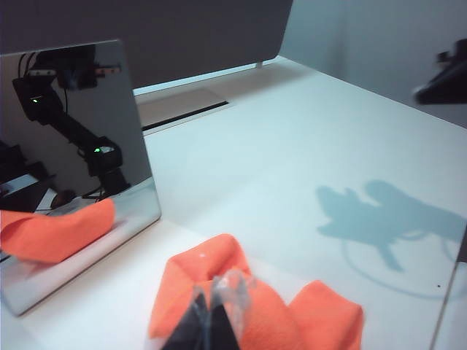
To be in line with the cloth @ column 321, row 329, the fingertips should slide 9.1 centimeters right.
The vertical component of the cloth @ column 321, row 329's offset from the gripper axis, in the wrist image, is 22.3 centimeters down.
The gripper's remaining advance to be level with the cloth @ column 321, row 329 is 15.8 centimeters.
